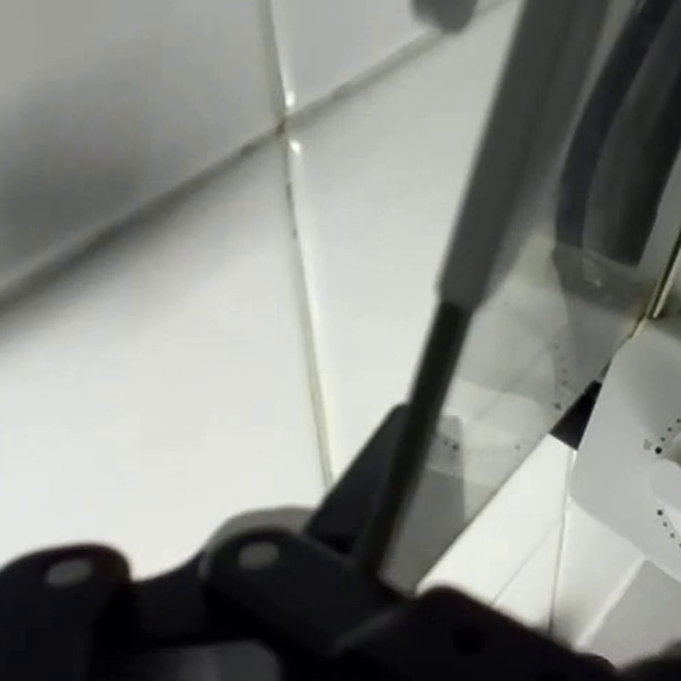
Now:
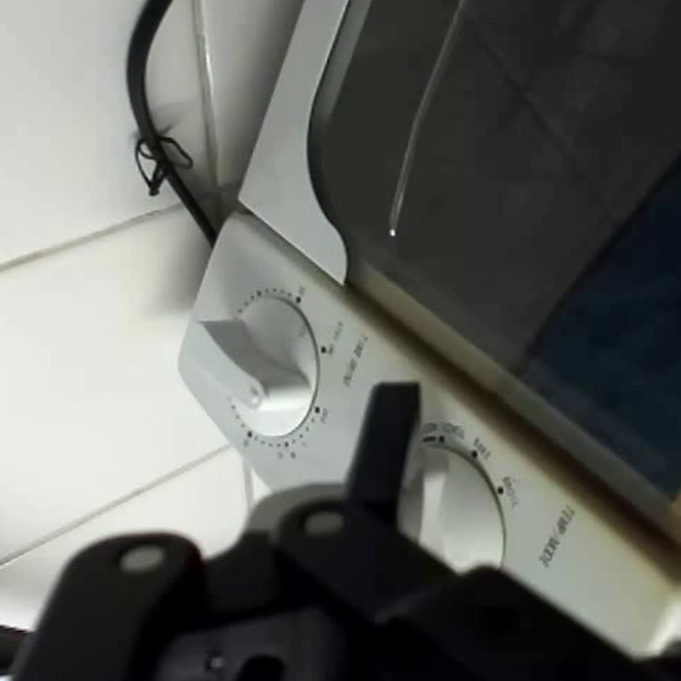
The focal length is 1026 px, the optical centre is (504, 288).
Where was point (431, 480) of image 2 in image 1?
out of view
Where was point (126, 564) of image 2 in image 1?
on the gripper
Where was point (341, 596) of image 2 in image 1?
on the gripper
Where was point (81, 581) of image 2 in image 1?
on the gripper
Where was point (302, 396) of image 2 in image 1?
out of view
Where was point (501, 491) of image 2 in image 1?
out of view
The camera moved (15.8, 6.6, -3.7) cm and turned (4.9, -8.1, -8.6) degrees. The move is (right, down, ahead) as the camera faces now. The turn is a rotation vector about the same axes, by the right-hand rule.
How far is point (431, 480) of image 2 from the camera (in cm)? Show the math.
In image 1: out of view, so can't triangulate
Depth ≈ 25.2 cm
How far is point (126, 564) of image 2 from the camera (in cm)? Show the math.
In image 1: it moves with the camera, so can't triangulate
Depth ≈ 10.6 cm
